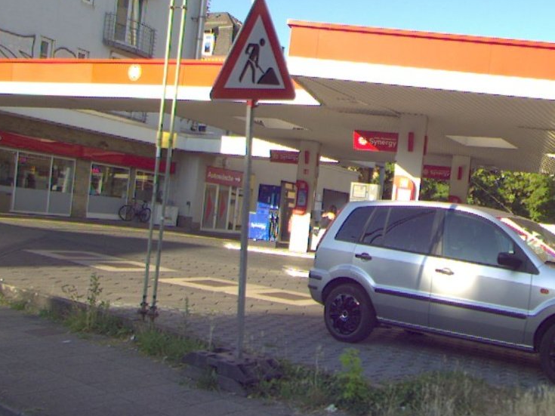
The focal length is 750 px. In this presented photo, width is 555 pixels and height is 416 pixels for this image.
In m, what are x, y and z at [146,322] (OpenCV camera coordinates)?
(-1.28, 1.12, 7.68)

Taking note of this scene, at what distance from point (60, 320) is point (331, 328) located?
293cm

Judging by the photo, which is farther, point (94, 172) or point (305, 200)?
point (94, 172)

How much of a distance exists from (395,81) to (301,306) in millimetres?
4214

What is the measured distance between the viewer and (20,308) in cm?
895

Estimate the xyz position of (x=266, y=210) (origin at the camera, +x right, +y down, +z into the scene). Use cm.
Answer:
(-28, 7, 2433)

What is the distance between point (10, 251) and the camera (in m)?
16.1

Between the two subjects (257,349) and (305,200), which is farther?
(305,200)

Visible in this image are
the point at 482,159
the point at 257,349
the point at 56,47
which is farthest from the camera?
the point at 56,47

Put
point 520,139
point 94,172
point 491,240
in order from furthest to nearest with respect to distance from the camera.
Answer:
point 94,172 > point 520,139 > point 491,240

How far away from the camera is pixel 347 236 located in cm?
823

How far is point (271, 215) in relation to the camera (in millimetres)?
24193

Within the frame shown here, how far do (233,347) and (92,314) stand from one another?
198cm

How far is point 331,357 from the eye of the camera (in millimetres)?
6859

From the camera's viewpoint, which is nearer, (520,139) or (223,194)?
(520,139)

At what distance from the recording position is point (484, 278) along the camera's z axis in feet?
22.4

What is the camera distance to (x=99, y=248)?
63.1 ft

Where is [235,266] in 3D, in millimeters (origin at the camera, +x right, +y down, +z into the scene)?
(-951, 1322, 17793)

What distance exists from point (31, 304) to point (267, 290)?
508 centimetres

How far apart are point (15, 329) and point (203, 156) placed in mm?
27750

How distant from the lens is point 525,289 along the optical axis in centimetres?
652

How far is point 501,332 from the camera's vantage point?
6669 mm

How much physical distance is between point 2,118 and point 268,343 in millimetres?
23193
